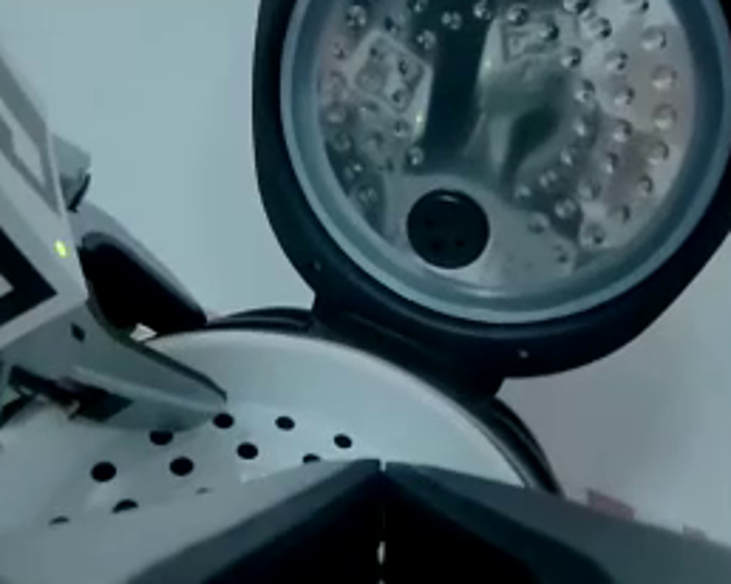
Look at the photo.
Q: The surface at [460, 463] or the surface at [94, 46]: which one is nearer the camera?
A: The surface at [460, 463] is nearer.
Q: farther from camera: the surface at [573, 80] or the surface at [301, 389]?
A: That's the surface at [301, 389].
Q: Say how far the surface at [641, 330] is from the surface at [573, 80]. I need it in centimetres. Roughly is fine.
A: Around 13cm.
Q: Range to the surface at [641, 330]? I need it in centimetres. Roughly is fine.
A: Depth: 19cm.
